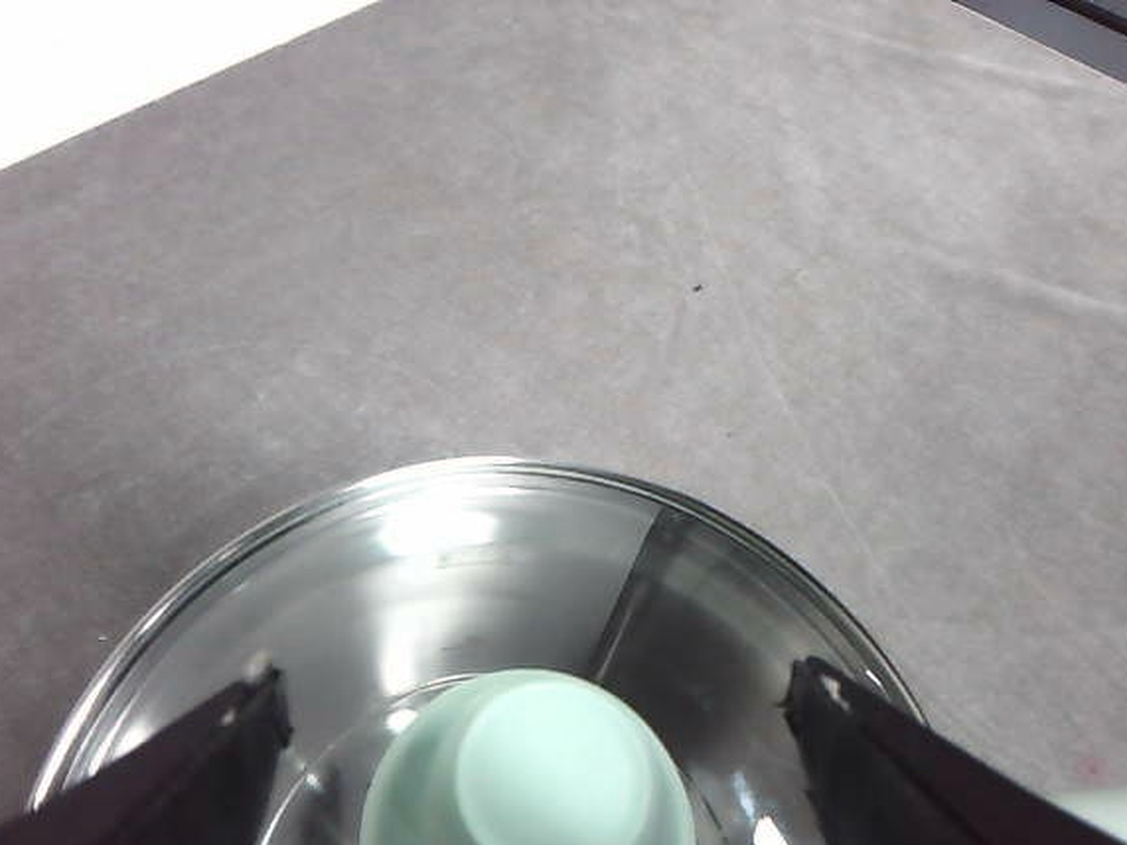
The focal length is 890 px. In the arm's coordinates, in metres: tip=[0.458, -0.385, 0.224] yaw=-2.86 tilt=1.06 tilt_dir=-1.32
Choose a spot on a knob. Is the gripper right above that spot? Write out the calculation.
Knob: pixel (529, 808)
Spot straight below the gripper: (546, 691)
Error right in the picture ≈ -0.002 m
Error up in the picture ≈ -0.015 m
Picture right, in the arm's axes = (cos(yaw), sin(yaw)) = (cos(-2.86), sin(-2.86)) = (-0.961, -0.278)
Picture up, in the arm's axes = (-sin(yaw), cos(yaw)) = (0.278, -0.961)
Move = error right × picture right + error up × picture up = -0.002 × (-0.961, -0.278) + (-0.015) × (0.278, -0.961) = (-0.002, 0.015) m
New position = tip + move = (0.458, -0.385) + (-0.002, 0.015) = (0.456, -0.370) m
Length of the move = √((-0.002)² + 0.015²) = 0.015 m
Lined up (within 0.02 m)? 0.015 < 0.02, so yes
